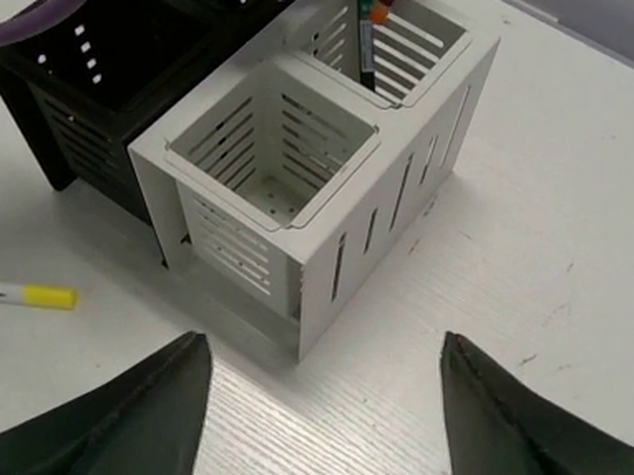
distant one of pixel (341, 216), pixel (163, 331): Pixel (163, 331)
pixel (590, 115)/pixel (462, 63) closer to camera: Pixel (462, 63)
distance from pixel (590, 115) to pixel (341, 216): 30.8 cm
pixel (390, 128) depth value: 33.3 cm
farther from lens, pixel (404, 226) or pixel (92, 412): Pixel (404, 226)
